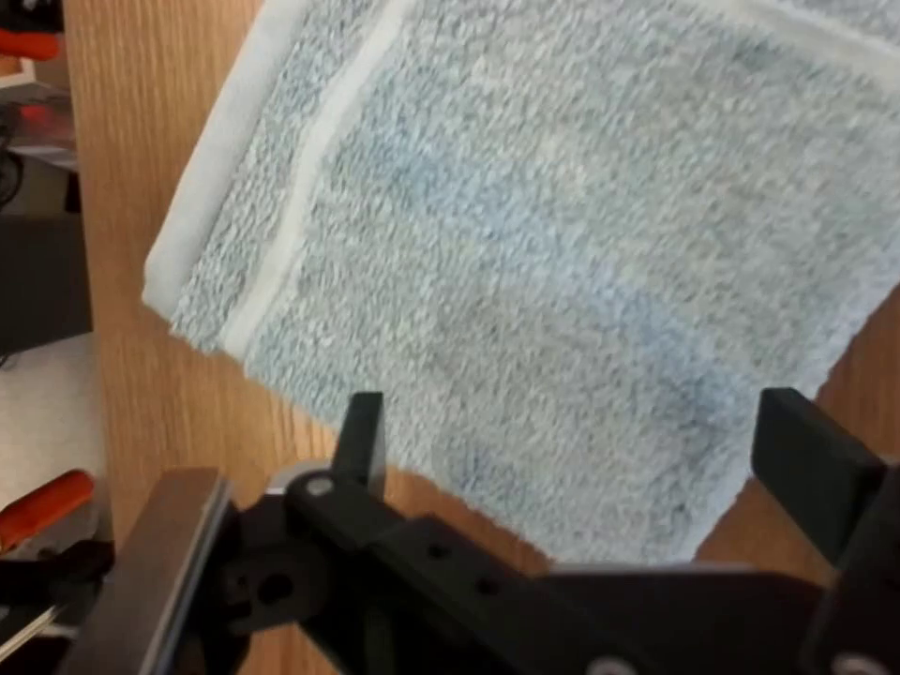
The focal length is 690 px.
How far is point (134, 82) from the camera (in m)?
0.221
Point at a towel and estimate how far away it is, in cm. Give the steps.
Position in the image: (533, 234)
Endpoints: (144, 282), (899, 282)
Span in the image = 899 - 144 = 755 px
Actual span ~ 21.6 cm
Depth = focal length * actual span / span in the image = 690 * 21.6 / 755 = 19.7 cm
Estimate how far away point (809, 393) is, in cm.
18.4
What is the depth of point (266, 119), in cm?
20.3
